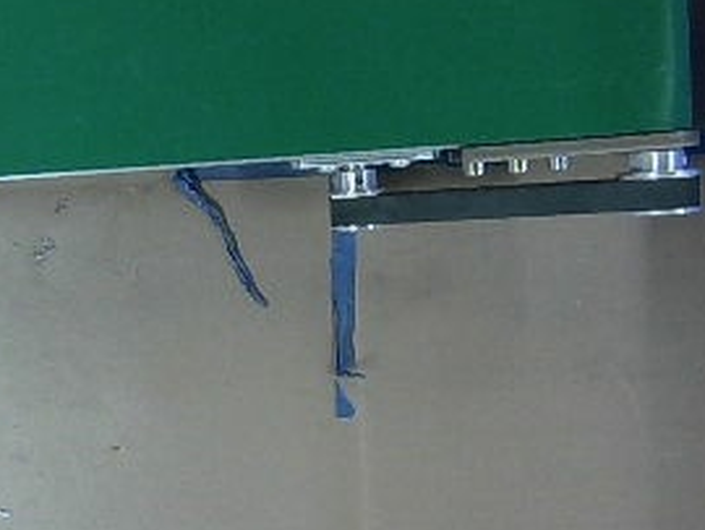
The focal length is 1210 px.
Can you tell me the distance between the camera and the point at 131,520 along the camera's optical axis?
0.48 metres

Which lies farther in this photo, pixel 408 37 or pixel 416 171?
pixel 416 171

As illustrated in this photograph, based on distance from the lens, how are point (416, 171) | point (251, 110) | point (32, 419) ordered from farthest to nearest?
1. point (32, 419)
2. point (416, 171)
3. point (251, 110)

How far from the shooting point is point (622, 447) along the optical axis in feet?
1.64

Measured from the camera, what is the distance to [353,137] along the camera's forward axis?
40.5cm

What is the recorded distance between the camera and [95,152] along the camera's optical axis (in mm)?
399

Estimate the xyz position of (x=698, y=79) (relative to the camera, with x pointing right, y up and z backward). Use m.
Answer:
(0.133, 0.072, -0.488)

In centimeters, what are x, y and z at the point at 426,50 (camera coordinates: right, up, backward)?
(2.4, 7.1, -40.6)

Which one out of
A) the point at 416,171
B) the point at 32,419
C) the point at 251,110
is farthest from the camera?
the point at 32,419

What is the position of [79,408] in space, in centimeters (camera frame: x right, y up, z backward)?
(-10.9, -5.7, -47.7)

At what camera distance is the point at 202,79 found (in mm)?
400

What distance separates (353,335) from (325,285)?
0.075ft

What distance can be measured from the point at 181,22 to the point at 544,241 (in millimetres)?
175

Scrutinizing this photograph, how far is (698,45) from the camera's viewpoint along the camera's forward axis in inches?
19.16

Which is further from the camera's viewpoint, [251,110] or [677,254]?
[677,254]

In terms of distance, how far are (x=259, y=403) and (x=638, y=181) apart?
6.68 inches

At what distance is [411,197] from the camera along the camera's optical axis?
1.418ft

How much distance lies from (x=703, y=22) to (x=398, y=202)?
0.15 metres

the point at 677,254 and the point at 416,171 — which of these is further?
the point at 677,254

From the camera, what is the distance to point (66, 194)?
469mm

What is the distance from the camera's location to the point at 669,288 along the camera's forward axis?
1.623ft

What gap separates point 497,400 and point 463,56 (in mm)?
152

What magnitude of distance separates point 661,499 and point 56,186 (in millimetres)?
272
